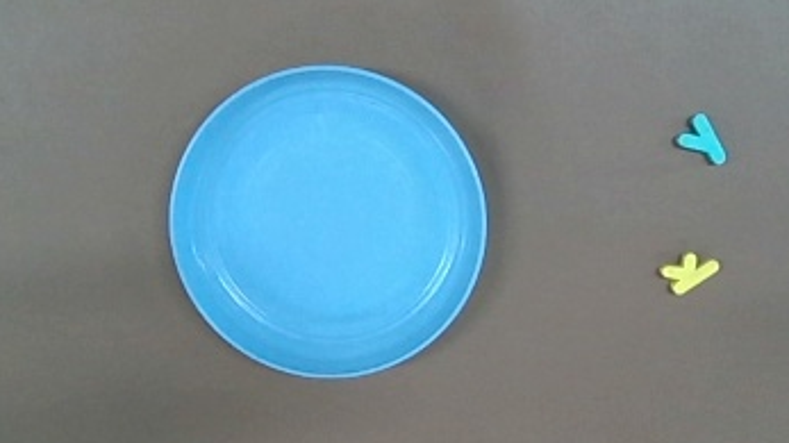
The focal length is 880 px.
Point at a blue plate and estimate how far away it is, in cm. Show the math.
Position in the image: (328, 212)
Edge pixels: (171, 221), (485, 221)
Size in pixels = 485 - 171 = 314 px
Physical size ≈ 19.7 cm
Distance from the camera = focal length × physical size / size in pixels = 880 × 19.7 / 314 = 55.2 cm
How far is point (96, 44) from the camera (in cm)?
55.7
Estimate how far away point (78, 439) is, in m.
0.600
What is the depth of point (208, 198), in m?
0.560
